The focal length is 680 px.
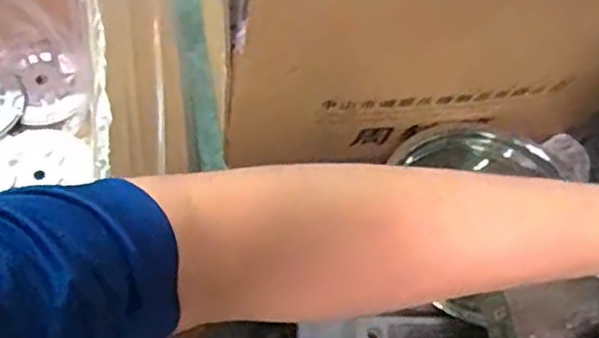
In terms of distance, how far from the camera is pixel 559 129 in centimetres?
83.8

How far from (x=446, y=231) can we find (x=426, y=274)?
2.7 cm

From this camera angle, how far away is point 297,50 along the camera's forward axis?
66.5 centimetres

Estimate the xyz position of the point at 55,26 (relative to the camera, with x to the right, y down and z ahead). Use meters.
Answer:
(-0.333, -0.196, 0.895)

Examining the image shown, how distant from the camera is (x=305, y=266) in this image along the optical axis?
338 mm

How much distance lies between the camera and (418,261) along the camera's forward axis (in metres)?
0.34

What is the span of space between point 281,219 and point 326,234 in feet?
0.07

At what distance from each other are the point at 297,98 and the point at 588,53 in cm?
27.9

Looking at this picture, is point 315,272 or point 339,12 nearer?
point 315,272

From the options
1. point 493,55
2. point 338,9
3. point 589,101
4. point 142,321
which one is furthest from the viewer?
point 589,101

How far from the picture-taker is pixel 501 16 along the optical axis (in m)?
0.62

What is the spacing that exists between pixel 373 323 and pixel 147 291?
404 mm

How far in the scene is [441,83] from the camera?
712 millimetres

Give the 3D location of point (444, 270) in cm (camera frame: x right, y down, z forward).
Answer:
(7.0, 5.0, 34.6)

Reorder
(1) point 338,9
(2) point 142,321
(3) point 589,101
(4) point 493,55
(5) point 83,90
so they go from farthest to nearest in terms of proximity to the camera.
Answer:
(5) point 83,90
(3) point 589,101
(4) point 493,55
(1) point 338,9
(2) point 142,321

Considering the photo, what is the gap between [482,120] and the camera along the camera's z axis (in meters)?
0.79

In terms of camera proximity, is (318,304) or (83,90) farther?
(83,90)

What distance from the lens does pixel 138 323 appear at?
0.32 m

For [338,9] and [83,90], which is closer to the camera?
[338,9]

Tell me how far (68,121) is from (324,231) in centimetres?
63.4

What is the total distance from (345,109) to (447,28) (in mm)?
142

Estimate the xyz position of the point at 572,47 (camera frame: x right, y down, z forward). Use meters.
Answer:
(0.253, -0.114, 0.696)

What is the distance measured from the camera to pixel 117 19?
31.59 inches
